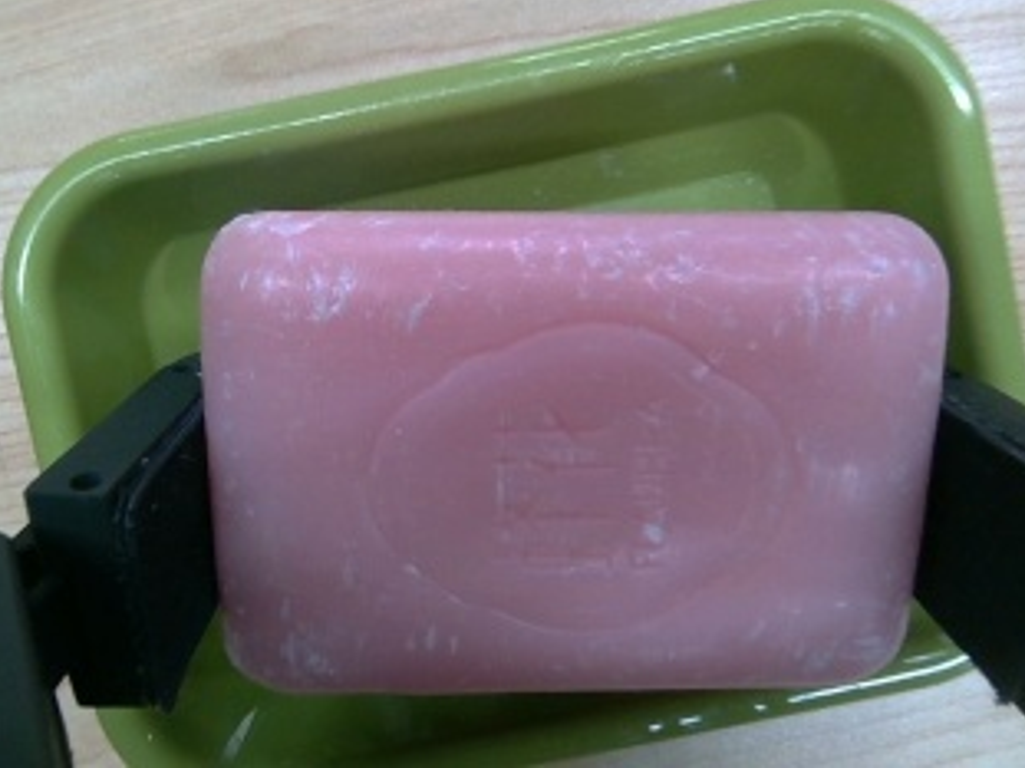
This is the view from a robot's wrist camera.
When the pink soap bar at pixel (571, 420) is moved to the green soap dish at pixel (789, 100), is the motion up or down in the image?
up
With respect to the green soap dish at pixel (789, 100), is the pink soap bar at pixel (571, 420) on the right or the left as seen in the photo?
left
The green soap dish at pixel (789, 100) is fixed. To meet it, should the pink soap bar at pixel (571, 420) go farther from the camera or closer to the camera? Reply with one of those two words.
farther
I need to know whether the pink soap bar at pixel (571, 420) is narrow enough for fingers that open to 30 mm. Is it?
nope
